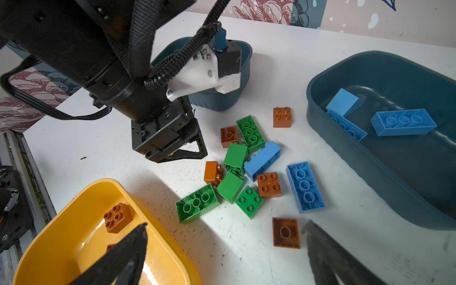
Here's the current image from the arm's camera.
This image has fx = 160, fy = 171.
Is the gripper's horizontal pixel coordinate larger or smaller than the brown lego at (285, 232)'s, when x is measured from the right edge of the camera image? larger
If a tool sweeps the brown lego at (285, 232) rightward in the camera image, does the brown lego at (285, 232) get closer to the green brick at (201, 201)? no
